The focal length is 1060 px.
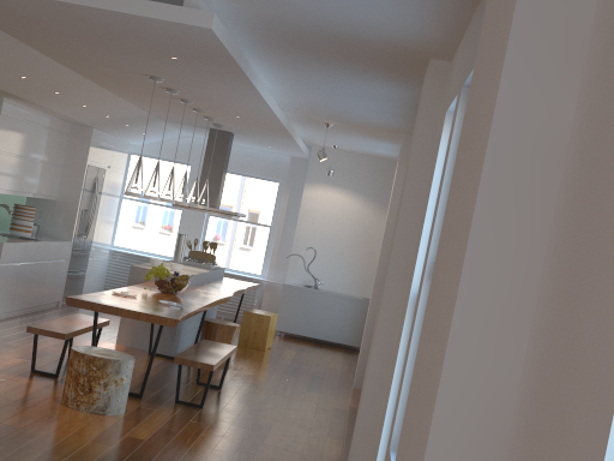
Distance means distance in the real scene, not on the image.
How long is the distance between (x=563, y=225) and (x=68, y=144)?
39.9ft

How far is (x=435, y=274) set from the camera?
91.3 inches

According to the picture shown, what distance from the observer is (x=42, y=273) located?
12.3 m

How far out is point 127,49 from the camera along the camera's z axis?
7.29 m

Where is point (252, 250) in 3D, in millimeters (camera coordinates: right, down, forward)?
(-815, 296, 15820)

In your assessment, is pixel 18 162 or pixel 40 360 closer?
pixel 40 360

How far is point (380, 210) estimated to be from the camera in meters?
15.1

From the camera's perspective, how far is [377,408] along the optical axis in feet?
21.2

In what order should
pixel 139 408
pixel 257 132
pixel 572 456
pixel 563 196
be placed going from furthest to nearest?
pixel 257 132
pixel 139 408
pixel 563 196
pixel 572 456

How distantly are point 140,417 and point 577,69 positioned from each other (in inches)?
248

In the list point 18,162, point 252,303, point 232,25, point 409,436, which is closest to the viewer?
point 409,436

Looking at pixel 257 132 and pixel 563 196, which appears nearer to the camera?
pixel 563 196

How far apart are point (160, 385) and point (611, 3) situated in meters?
7.77

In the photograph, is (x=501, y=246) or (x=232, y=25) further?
(x=232, y=25)

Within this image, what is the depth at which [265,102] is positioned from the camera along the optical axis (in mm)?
8952

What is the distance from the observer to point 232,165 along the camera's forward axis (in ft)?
51.7

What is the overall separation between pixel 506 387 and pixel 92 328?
6879mm

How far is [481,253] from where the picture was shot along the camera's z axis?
1733 millimetres

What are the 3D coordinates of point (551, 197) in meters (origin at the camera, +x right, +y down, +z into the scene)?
(0.39, -0.05, 1.73)

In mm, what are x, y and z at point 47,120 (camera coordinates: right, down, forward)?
(-3013, -1272, 12275)

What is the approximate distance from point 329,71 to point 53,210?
256 inches

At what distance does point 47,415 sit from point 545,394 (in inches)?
236

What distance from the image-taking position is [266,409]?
29.1 feet
